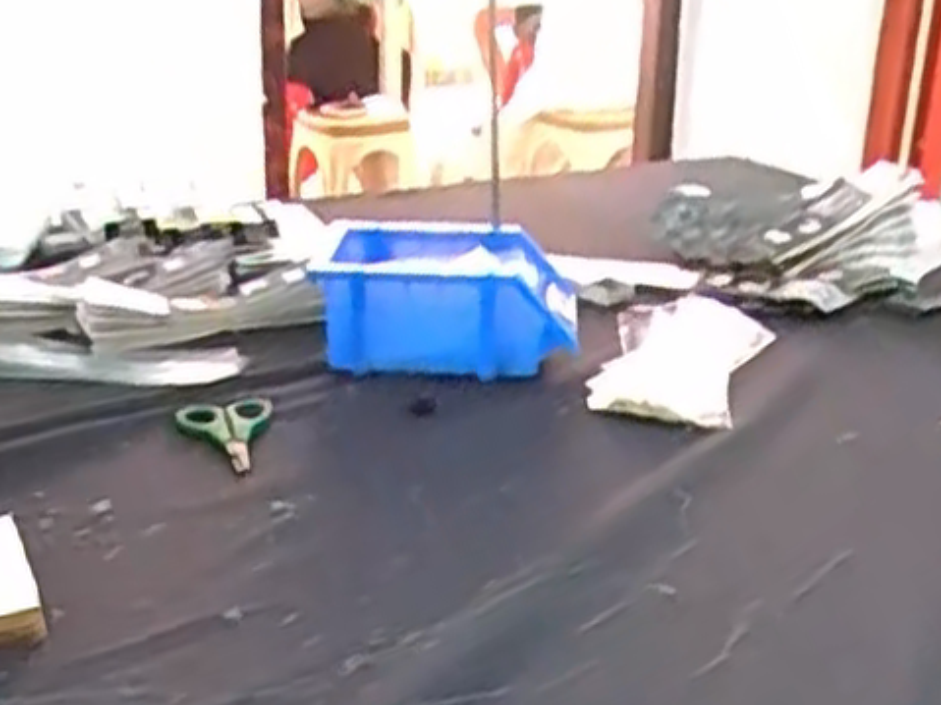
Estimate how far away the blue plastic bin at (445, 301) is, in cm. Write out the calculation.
Edges: (320, 295), (576, 301)
Actual size across the line of sight ≈ 18.0 cm
Apparent size = √((576 - 320)² + (301 - 295)²) = 256 px
Focal length ≈ 1340 px
Distance = focal length × actual size / apparent size = 1340 × 18.0 / 256 = 94.2 cm
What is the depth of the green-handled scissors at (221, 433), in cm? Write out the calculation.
Edges: (174, 419), (270, 419)
Actual size across the line of sight ≈ 5.9 cm
Apparent size = 270 - 174 = 96 px
Distance = focal length × actual size / apparent size = 1340 × 5.9 / 96 = 82.4 cm
